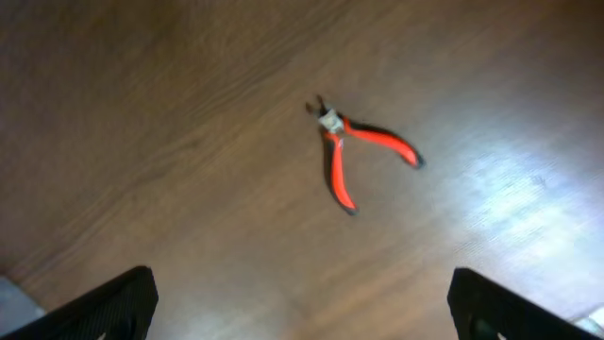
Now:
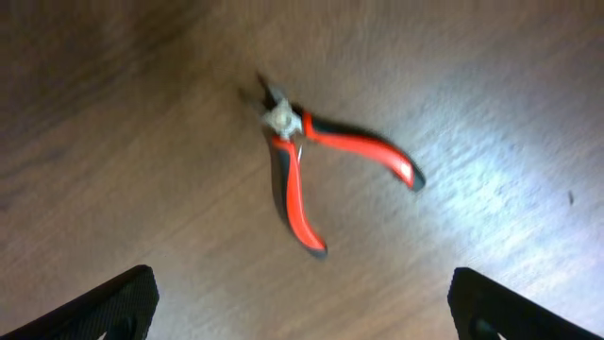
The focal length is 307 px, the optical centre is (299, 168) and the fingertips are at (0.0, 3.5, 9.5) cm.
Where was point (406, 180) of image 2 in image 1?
[410, 162]
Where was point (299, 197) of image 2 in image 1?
[341, 172]
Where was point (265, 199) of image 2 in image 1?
[317, 174]
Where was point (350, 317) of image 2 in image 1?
[376, 268]
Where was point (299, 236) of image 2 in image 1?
[339, 198]
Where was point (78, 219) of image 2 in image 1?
[201, 184]
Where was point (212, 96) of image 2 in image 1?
[288, 108]
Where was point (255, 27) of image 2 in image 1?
[316, 69]
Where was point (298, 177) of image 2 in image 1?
[340, 157]
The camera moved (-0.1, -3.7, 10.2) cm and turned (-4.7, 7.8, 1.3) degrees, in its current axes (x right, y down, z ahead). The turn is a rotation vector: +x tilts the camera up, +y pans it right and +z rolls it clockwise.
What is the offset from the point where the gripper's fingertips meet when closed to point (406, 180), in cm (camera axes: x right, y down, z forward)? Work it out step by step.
In image 1: (410, 162)
Lens distortion: small
Corrected for the turn = (410, 162) rotated by (4.7, -7.8, -1.3) degrees = (365, 135)
Parallax in y = 135 - 180 = -45 px
Pixels from centre = 135 - 168 = -33 px
Depth = (focal length × move down - pixels from centre × move ahead) / parallax = (307 × (-3.7) - (-33) × 10.2) / (-45) = (-1135.9 - (-336.6)) / (-45) = -799.3 / (-45) = 17.8 cm
Right of the camera = (x - centre x) × depth / focal length = (406 - 299) × 17.8 / 307 = 6.2 cm
Down from the camera = (y - centre y) × depth / focal length = (180 - 168) × 17.8 / 307 = 0.7 cm
Offset = (right, down, depth) - fingertips = (6.2, 0.7, 17.8) - (0.0, 3.5, 9.5) = (6.2, -2.8, 8.3) cm
Would closing now pinch that exact spot? no
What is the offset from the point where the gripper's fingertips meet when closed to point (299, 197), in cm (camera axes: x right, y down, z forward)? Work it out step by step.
In image 1: (341, 172)
Lens distortion: small
Corrected for the turn = (341, 172) rotated by (4.7, -7.8, -1.3) degrees = (299, 146)
Parallax in y = 146 - 197 = -51 px
Pixels from centre = 146 - 168 = -22 px
Depth = (focal length × move down - pixels from centre × move ahead) / parallax = (307 × (-3.7) - (-22) × 10.2) / (-51) = (-1135.9 - (-224.4)) / (-51) = -911.5 / (-51) = 17.9 cm
Right of the camera = (x - centre x) × depth / focal length = (299 - 299) × 17.9 / 307 = 0.0 cm
Down from the camera = (y - centre y) × depth / focal length = (197 - 168) × 17.9 / 307 = 1.7 cm
Offset = (right, down, depth) - fingertips = (0.0, 1.7, 17.9) - (0.0, 3.5, 9.5) = (0.0, -1.8, 8.4) cm
Would closing now pinch that exact spot? no
